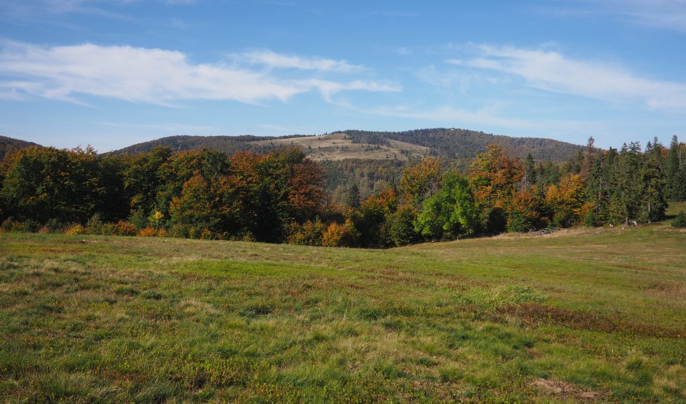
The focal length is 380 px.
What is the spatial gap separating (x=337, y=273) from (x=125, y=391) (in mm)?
14986

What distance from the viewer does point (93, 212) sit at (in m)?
61.9

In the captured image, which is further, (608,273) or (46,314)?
(608,273)

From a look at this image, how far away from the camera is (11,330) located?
777cm

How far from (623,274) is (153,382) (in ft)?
110

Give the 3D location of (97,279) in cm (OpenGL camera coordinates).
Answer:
(-878, -276, -1364)

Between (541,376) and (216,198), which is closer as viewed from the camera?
(541,376)

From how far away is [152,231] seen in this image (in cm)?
5522

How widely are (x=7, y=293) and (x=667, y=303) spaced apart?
25.9 metres

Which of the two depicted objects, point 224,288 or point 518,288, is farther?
point 518,288

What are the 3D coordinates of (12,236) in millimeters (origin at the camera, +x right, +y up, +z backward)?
(-23614, -2474, -27219)

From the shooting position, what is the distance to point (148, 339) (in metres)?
8.00

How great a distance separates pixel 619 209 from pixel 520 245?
29.7 metres

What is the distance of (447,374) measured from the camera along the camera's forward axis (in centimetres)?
754

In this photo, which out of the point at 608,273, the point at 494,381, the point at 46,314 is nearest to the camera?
the point at 494,381

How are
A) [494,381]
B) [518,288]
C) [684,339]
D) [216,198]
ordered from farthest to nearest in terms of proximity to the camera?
[216,198]
[518,288]
[684,339]
[494,381]

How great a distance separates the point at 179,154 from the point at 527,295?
71.5 m

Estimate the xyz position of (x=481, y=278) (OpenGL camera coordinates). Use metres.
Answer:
(7.97, -4.38, -21.88)

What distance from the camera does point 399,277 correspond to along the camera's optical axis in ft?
68.4

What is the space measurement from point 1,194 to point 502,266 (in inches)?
2569

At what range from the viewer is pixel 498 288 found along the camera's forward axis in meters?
17.2

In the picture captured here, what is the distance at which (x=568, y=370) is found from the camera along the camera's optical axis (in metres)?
8.09

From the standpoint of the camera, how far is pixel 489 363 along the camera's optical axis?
8.23m
